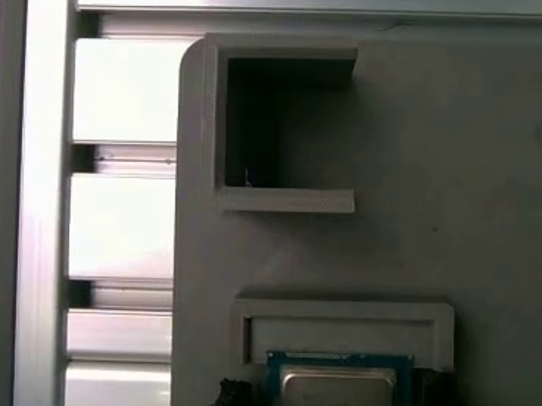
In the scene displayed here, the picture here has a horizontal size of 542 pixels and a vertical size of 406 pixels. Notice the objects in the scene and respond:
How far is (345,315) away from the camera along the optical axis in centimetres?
15.3

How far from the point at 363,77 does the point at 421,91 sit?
0.017m

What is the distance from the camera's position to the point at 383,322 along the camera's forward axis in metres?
0.154

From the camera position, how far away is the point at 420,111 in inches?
6.31

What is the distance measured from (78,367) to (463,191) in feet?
0.405

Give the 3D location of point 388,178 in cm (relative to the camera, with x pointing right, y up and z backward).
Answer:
(3.3, 0.7, -16.2)

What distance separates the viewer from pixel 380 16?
16.8 cm

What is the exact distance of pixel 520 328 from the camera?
0.160 m

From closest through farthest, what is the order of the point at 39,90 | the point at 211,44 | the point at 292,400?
the point at 211,44 < the point at 292,400 < the point at 39,90

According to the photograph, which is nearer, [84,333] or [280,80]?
[280,80]

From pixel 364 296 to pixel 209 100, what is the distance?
0.236 ft

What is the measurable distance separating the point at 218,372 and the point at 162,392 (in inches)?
0.83

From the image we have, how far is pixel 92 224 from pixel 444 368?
0.354 ft

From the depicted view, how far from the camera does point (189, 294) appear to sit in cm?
16.7

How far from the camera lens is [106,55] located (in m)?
0.175

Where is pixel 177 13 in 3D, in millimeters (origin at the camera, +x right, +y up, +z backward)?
(-28, 57, -174)

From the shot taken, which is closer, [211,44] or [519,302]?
[211,44]

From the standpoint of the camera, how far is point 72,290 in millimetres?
180

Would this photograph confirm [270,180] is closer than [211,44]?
No

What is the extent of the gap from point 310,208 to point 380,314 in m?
0.044

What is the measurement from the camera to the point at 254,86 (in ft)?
0.514

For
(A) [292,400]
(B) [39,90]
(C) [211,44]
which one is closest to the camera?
(C) [211,44]

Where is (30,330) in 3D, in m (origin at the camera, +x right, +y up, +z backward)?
(-0.071, -0.038, -0.179)
